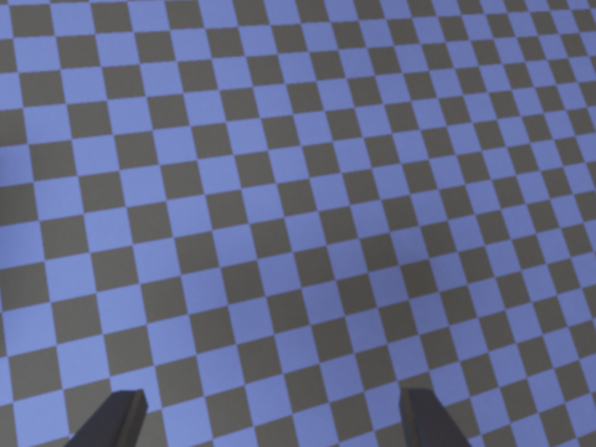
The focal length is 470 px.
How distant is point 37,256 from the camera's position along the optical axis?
0.215 meters

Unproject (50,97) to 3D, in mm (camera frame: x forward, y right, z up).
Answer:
(234, -123, 62)

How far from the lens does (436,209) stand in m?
0.273

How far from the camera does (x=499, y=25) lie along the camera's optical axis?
1.051 ft

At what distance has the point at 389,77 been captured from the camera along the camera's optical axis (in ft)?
0.942

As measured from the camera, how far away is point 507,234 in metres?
0.281

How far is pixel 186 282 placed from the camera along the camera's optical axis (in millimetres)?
229

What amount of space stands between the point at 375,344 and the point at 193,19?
0.205 m

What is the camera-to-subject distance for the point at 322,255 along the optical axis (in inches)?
9.80

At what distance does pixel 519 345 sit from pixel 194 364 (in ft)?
0.590

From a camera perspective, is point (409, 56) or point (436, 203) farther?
point (409, 56)

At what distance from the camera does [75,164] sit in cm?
22.9

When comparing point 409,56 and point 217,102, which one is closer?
point 217,102

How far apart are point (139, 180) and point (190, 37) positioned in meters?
0.088

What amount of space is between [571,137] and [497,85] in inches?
2.45

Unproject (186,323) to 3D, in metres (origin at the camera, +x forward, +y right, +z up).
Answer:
(0.224, -0.053, -0.048)

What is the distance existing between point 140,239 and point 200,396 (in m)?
0.080

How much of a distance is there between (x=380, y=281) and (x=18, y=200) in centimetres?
18.3

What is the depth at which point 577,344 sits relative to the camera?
274 mm

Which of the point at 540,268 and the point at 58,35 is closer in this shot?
the point at 58,35

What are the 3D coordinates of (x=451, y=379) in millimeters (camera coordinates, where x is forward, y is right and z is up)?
(250, 82, -83)
